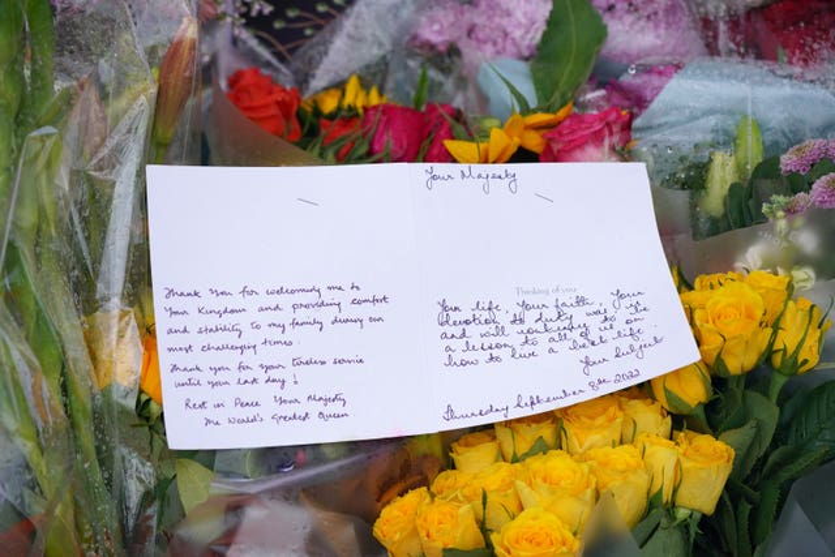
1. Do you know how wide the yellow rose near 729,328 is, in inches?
The span of the yellow rose near 729,328 from edge to edge is 1.9 inches.
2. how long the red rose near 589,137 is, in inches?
The estimated length of the red rose near 589,137 is 2.3 inches.
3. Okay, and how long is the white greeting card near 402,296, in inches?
The real-world length of the white greeting card near 402,296 comes to approximately 10.6 inches.
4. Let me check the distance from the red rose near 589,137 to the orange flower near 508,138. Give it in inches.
The distance from the red rose near 589,137 to the orange flower near 508,138 is 2.0 inches.
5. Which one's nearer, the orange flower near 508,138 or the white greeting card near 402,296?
In the depth comparison of the orange flower near 508,138 and the white greeting card near 402,296, the closer one is the white greeting card.
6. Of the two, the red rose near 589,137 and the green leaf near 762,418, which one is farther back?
Ranking the red rose near 589,137 and the green leaf near 762,418 by depth, the farther comes out as the red rose.
